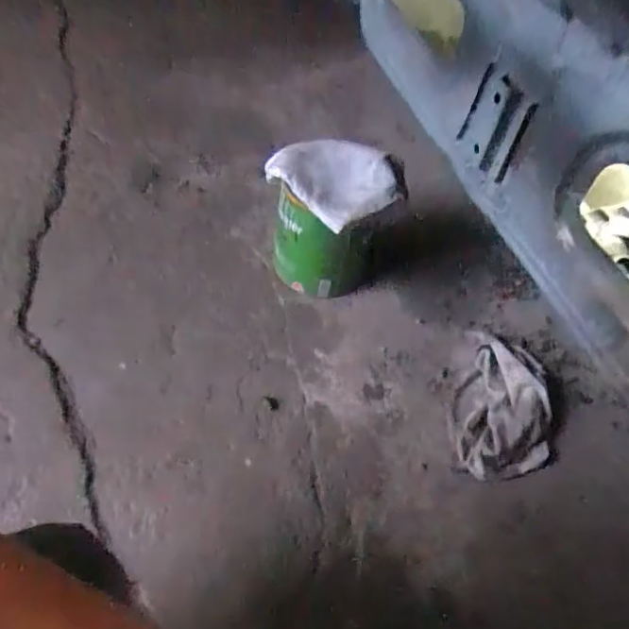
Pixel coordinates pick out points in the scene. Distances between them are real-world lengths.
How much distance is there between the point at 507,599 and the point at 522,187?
0.502 m

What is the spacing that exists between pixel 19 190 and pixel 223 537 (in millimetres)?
756

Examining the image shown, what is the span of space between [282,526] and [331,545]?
0.218 feet

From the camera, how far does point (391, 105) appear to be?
1.228 m

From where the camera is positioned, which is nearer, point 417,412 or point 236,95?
point 417,412

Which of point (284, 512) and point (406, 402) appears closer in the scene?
point (284, 512)

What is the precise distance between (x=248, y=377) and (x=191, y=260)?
0.882ft

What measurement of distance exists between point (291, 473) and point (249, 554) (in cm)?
11.3

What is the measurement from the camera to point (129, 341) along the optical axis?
2.723ft

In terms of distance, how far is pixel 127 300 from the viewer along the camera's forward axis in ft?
2.882

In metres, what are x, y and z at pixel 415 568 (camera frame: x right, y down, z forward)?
(0.126, 0.318, 0.675)

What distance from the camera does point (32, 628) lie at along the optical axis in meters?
0.333

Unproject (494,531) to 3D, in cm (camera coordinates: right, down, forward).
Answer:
(23.6, 28.4, 70.4)

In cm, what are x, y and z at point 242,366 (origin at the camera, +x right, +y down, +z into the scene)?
(-10.9, 7.9, 81.5)

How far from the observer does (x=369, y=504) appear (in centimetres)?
70.8

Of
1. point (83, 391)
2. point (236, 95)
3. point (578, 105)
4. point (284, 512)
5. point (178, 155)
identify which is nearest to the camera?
point (578, 105)

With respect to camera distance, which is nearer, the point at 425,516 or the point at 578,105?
the point at 578,105

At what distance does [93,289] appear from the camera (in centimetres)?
88.3

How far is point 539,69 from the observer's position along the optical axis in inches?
17.62

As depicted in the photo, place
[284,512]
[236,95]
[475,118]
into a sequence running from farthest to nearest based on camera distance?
[236,95] → [284,512] → [475,118]

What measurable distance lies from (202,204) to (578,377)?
73.5 centimetres

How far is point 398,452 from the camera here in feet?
2.490

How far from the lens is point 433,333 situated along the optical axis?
35.56 inches
